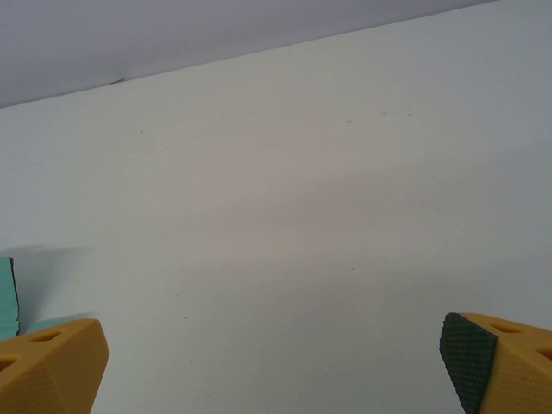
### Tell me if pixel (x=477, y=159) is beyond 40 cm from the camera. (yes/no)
no

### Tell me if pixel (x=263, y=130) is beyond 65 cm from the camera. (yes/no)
no

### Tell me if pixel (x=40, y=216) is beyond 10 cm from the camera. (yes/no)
yes

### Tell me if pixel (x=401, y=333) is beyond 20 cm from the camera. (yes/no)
no

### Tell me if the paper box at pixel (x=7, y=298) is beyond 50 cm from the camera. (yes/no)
no

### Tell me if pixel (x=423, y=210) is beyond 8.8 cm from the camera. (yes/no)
yes

